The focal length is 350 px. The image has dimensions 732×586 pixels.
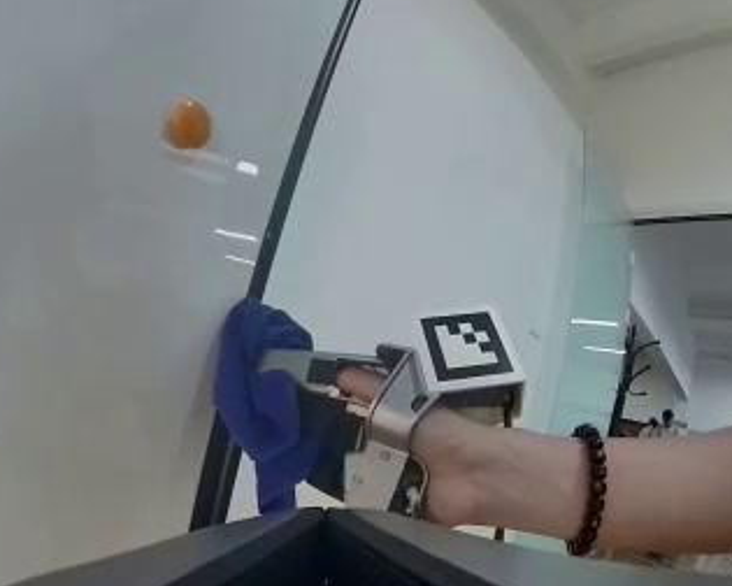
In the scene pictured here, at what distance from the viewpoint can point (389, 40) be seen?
35.61 inches

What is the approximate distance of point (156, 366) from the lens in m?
0.219

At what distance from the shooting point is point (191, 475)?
9.94 inches

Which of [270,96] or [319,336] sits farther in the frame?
[319,336]

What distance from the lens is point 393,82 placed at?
2.976 ft

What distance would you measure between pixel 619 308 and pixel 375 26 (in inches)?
74.64

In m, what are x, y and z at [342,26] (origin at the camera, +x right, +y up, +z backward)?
(-0.022, 0.309, -0.361)

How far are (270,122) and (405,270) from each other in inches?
25.67

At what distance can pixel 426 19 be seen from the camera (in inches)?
39.36

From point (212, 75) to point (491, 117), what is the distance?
1167 mm

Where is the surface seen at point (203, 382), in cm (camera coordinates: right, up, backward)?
(-13.1, -7.1, -25.9)

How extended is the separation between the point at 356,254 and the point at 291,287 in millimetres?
182

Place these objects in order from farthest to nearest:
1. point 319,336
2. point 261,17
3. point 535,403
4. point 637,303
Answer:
point 637,303, point 535,403, point 319,336, point 261,17

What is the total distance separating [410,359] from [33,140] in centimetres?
25.1

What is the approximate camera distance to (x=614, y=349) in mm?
1803

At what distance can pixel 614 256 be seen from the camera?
1.773 m

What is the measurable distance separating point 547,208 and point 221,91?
4.609ft

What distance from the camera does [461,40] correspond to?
109.0cm

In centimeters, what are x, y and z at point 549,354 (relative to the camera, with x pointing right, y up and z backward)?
(76.0, -24.0, -135.4)

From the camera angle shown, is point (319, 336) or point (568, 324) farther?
point (568, 324)

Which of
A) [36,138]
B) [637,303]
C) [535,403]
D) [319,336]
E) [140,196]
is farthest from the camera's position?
[637,303]

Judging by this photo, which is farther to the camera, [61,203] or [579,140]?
[579,140]

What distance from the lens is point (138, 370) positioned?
0.205 m
